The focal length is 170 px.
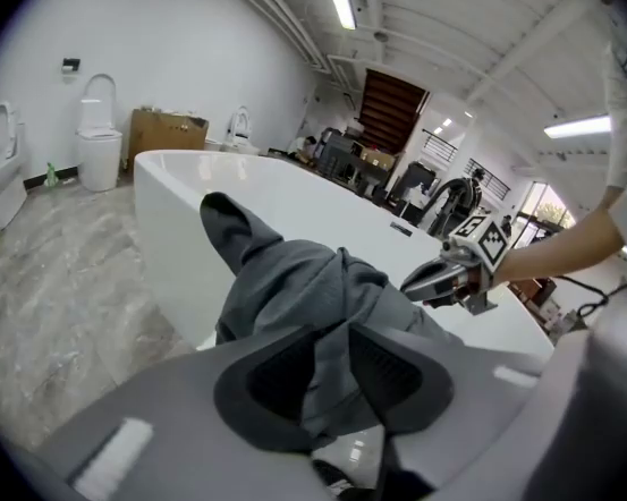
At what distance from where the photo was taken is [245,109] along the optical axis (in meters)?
2.165

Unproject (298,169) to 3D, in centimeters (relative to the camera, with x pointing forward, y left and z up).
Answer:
(80.8, 7.9, 41.0)

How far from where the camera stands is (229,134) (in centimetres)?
219.5

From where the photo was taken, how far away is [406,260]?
68.9cm

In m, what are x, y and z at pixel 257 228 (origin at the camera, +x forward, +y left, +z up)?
(0.175, 0.059, 0.023)

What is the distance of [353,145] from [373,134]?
167.3cm

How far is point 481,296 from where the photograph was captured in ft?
0.661

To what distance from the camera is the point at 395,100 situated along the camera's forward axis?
102.21 inches

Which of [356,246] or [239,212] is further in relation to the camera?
[356,246]

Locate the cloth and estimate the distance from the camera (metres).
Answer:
[298,285], 0.153 metres

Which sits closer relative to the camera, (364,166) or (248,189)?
(248,189)

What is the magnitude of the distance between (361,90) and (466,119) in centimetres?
257.9

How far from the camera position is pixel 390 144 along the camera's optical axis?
3.752 m

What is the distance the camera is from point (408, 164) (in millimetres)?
2765

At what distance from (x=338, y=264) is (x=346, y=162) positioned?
2781 mm

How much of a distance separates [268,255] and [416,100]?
4255 mm

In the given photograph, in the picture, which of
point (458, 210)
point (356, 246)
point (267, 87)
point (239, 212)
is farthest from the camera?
point (267, 87)

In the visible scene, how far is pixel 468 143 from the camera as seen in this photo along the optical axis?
1882 millimetres
